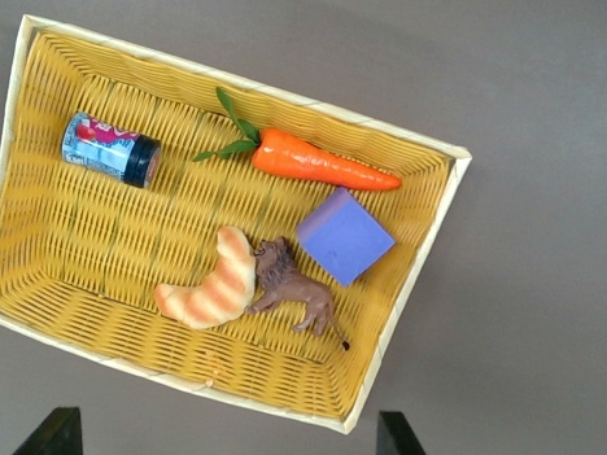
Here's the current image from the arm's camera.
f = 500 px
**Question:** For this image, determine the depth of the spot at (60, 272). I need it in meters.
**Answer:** 0.510 meters

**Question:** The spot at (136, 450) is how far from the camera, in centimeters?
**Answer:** 56.2 centimeters

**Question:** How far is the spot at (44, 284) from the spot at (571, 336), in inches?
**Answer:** 21.7 inches

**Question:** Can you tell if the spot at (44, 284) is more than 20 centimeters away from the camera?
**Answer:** yes

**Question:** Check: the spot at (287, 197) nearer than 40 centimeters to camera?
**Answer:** no

